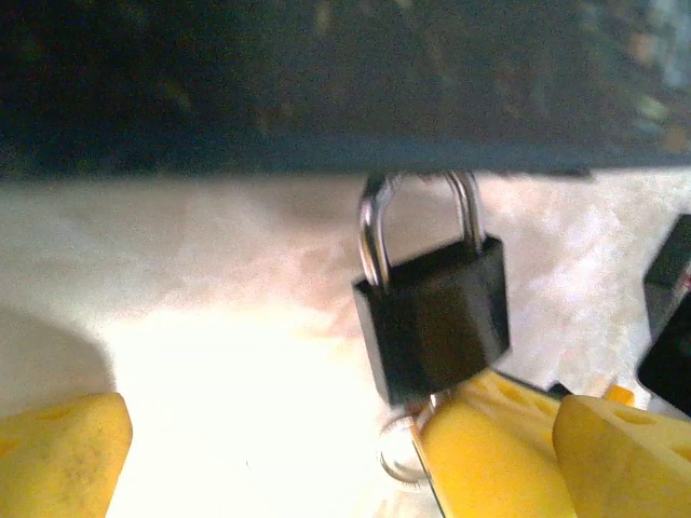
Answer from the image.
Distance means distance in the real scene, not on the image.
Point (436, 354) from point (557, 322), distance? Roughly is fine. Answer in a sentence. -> The real-world distance between point (436, 354) and point (557, 322) is approximately 182 millimeters.
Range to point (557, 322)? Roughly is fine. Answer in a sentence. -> The estimated depth of point (557, 322) from the camera is 237 millimeters.
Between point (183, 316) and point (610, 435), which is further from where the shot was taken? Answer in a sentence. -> From the camera's viewpoint, the farther of point (610, 435) and point (183, 316) is point (183, 316).
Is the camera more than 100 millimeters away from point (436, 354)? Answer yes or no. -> no
